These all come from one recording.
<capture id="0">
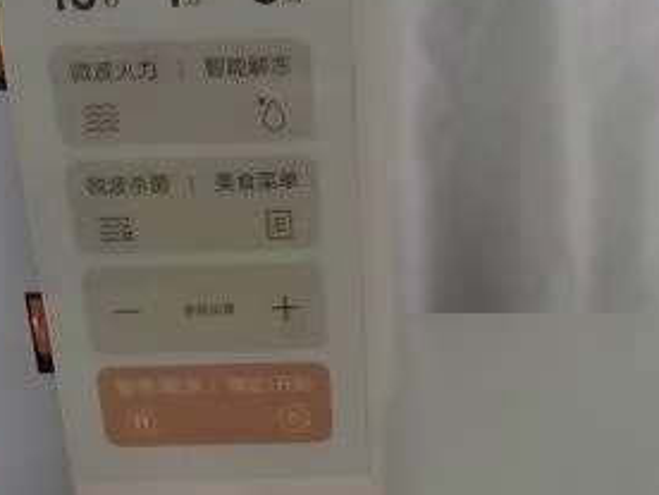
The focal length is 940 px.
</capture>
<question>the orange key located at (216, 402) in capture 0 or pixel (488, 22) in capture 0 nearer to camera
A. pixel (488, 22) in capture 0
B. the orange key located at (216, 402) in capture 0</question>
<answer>B.</answer>
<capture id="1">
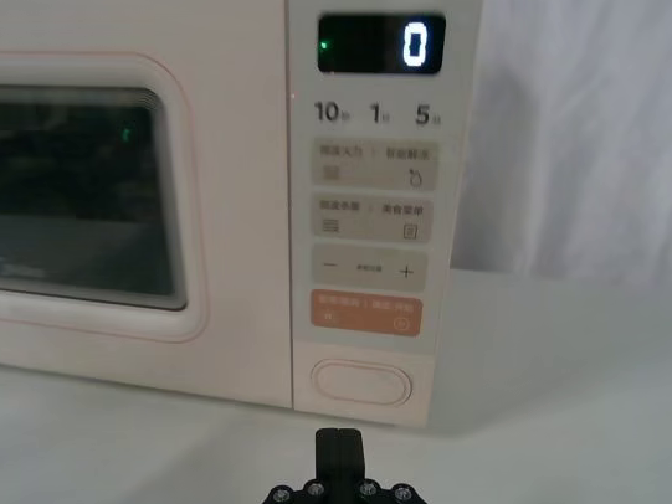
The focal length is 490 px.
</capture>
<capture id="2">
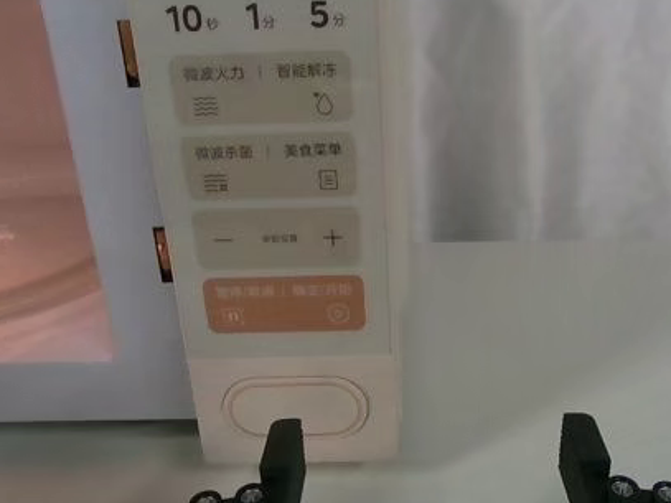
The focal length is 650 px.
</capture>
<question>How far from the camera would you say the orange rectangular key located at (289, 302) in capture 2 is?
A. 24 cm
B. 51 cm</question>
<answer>A.</answer>
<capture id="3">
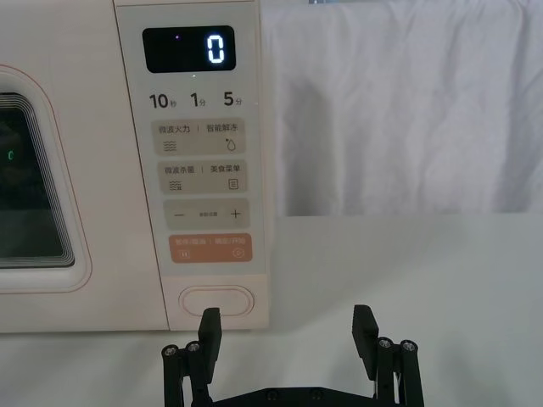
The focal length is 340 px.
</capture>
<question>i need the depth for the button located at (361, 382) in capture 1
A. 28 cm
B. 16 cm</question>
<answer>A.</answer>
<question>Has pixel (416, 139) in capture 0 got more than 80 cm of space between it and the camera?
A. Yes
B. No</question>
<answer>B.</answer>
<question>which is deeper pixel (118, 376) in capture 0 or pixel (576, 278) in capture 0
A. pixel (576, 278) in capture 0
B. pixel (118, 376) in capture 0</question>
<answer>A.</answer>
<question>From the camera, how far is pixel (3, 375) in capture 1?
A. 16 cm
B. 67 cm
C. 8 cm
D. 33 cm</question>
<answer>D.</answer>
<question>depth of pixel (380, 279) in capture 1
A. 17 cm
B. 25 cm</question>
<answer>B.</answer>
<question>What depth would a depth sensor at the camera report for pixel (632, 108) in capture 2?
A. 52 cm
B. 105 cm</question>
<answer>A.</answer>
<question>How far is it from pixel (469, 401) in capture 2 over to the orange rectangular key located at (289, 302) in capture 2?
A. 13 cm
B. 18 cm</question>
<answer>A.</answer>
